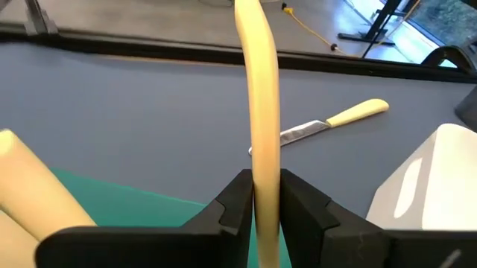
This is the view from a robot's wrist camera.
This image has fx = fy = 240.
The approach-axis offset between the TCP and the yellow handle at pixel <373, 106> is eight inches.
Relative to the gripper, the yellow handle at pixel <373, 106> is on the right.
